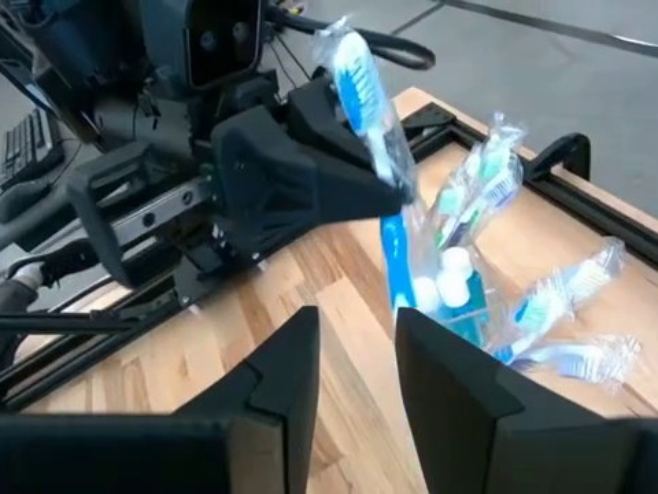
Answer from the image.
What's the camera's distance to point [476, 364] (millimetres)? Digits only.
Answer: 75
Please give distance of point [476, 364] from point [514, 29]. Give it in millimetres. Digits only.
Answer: 2997
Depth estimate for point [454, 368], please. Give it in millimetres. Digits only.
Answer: 73
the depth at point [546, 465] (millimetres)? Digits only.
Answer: 49
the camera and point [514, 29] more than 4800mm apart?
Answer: no
